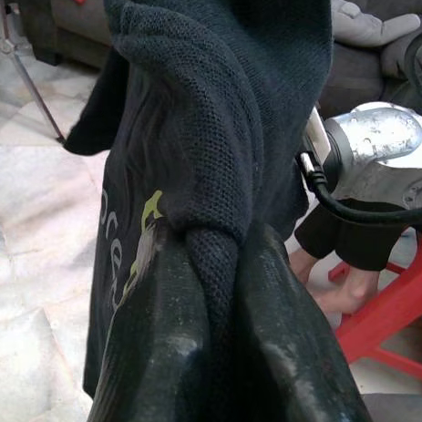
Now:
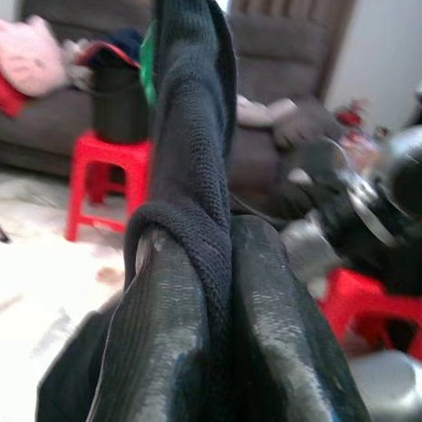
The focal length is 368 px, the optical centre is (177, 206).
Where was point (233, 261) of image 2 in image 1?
on the gripper
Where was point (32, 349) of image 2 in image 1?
[77, 258]
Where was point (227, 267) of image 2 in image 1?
on the gripper
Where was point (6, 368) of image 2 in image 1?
[51, 272]
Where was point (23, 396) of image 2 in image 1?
[64, 301]
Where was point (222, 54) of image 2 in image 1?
moved
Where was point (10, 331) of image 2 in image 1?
[58, 235]
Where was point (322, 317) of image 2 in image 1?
on the gripper
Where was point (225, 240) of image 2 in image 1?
on the gripper
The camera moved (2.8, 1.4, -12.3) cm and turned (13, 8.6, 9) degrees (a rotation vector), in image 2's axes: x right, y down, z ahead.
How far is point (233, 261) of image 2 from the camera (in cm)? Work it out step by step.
Same point in image 1: it moves with the camera, so can't triangulate
Estimated depth ≈ 7.1 cm
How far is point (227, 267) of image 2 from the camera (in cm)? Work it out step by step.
Same point in image 1: it moves with the camera, so can't triangulate
Estimated depth ≈ 6.7 cm
